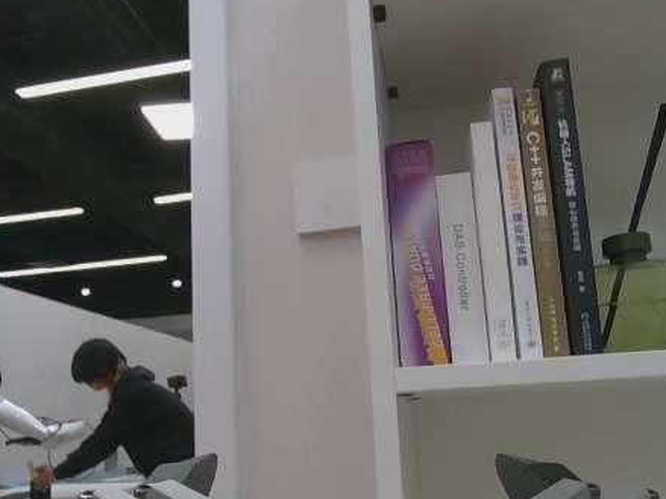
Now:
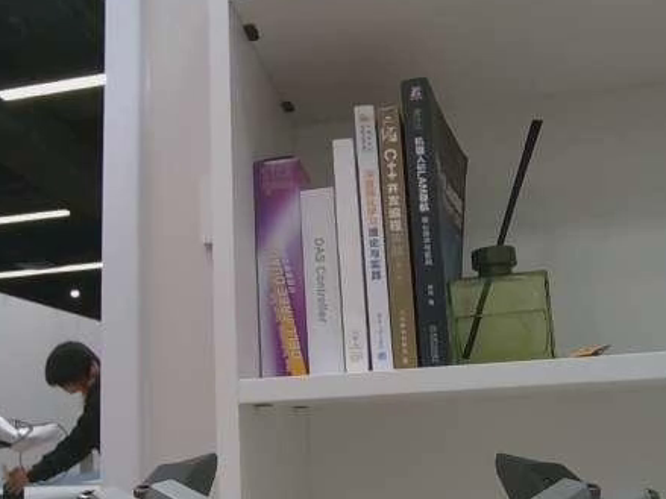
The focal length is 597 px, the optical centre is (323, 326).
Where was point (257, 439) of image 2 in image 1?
[403, 430]
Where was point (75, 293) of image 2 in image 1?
[85, 292]
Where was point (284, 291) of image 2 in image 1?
[422, 279]
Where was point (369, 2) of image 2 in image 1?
out of view
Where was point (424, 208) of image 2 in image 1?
[570, 192]
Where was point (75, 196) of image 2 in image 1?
[89, 194]
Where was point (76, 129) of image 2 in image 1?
[91, 127]
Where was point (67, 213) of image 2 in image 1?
[81, 211]
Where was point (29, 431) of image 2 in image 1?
[58, 428]
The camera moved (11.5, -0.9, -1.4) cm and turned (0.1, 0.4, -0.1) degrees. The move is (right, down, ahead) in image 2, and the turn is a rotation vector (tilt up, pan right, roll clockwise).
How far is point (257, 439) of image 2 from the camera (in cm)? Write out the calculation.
Same point in image 1: (403, 430)
Lens distortion: small
With the camera's turn undone = (403, 430) rotated by (-0.1, -0.4, 0.1) degrees = (399, 431)
Shift in x = 399 - 257 = 142 px
Pixels from centre = 399 - 323 = 76 px
Depth = (focal length × move right - pixels from centre × move ahead) / shift = (597 × 11.5 - 76 × (-1.4)) / 142 = (6865.5 - (-106.4)) / 142 = 6971.9 / 142 = 49.1 cm
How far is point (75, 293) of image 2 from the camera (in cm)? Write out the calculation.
Same point in image 1: (85, 292)
Lens distortion: small
With the camera's turn undone = (85, 292) rotated by (-0.1, -0.4, 0.1) degrees = (80, 293)
Shift in x = 80 - 75 = 5 px, too small to triangulate
Depth ≈ 609.8 cm
